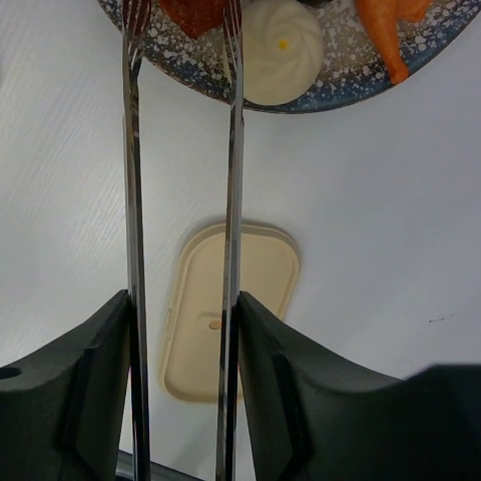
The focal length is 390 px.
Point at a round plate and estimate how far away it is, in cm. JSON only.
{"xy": [334, 90], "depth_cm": 25.4}
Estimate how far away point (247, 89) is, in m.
0.23
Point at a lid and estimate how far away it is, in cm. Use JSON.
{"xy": [264, 291], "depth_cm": 33.1}
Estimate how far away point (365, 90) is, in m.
0.25
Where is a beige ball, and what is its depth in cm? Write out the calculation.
Position in the image: (283, 34)
Endpoints: (243, 52), (323, 52)
Apparent span = 323 − 243 = 80 px
Real span ≈ 4.6 cm
Depth = focal length × real span ÷ apparent span = 390 × 4.6 ÷ 80 = 22.4 cm
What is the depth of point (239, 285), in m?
0.32
